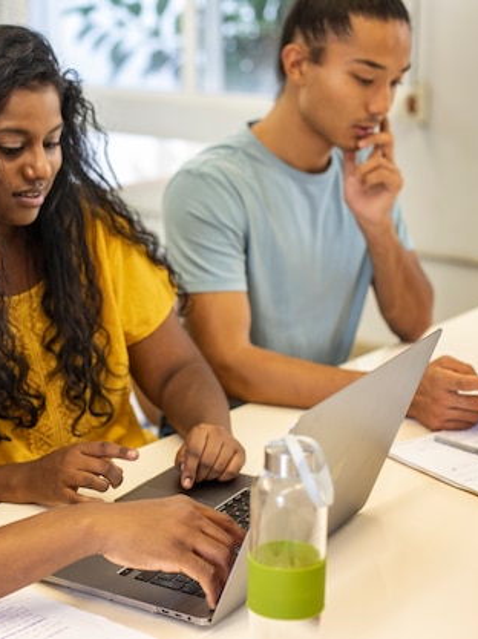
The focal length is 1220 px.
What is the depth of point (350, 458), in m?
1.20
